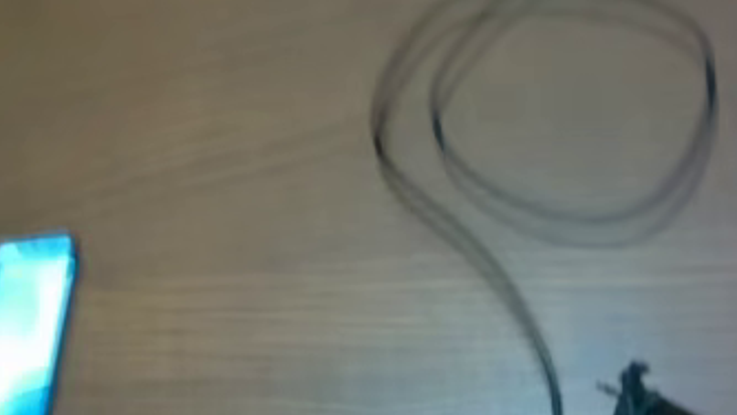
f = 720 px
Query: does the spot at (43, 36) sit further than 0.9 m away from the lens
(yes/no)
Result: no
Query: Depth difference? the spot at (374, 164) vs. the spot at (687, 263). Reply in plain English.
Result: By about 0.074 m.
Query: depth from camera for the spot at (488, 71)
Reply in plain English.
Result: Looks like 0.517 m.
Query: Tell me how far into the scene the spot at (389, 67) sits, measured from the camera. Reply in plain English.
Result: Roughly 0.540 m.
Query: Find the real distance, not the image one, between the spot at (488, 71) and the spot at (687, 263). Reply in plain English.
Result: Looks like 0.179 m.
